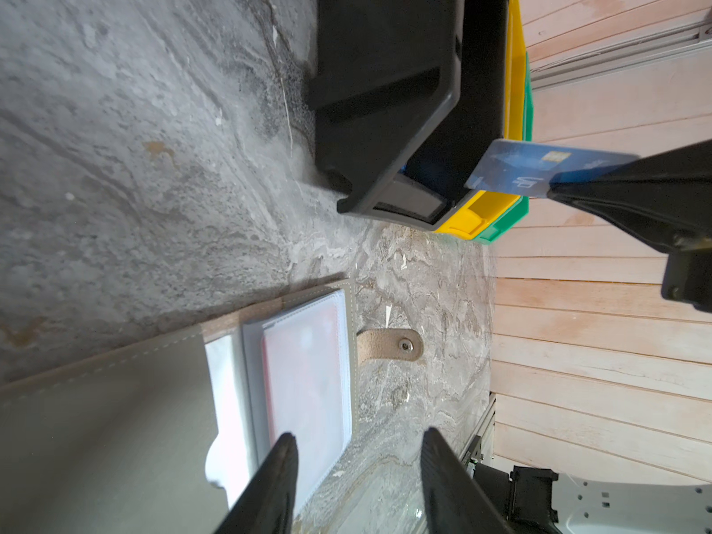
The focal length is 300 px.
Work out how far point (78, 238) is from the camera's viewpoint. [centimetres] Approximately 8.7cm
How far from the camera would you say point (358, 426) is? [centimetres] Approximately 21.1cm
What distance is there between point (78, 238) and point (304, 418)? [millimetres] Approximately 112mm
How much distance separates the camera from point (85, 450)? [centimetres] Approximately 8.9cm
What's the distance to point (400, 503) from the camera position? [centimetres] Approximately 28.3cm
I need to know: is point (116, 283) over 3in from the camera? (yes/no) Yes
